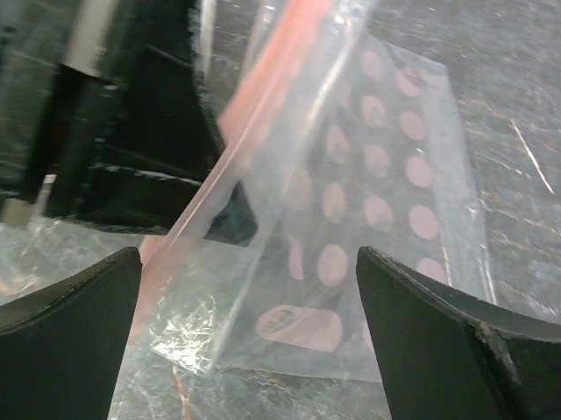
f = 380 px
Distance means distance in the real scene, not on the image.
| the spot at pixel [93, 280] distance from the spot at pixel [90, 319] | 1.1 centimeters |
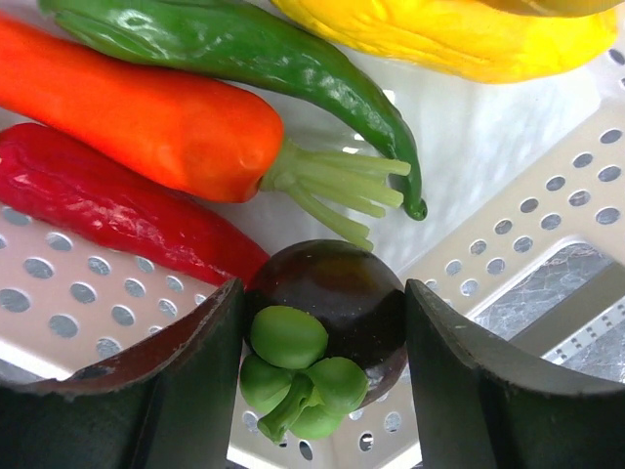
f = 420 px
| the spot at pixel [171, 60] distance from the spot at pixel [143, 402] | 10.8 centimeters |
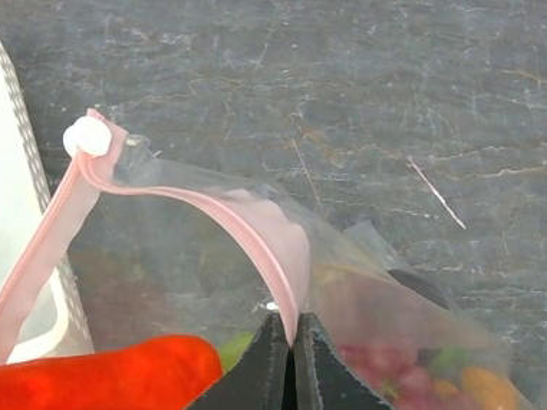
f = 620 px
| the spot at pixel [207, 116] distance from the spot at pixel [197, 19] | 10.2 centimeters |
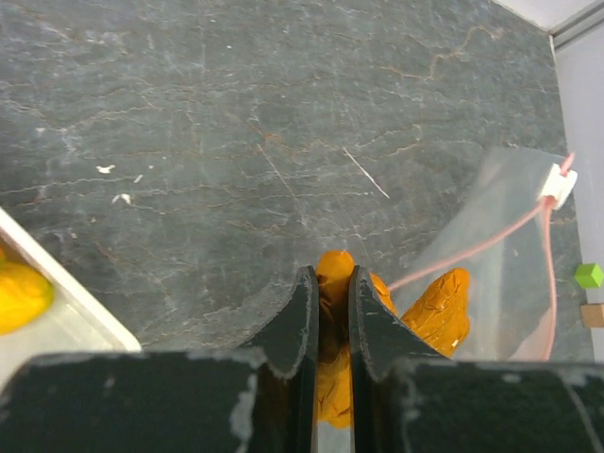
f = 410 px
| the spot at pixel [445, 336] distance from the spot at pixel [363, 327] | 10.9 centimeters |
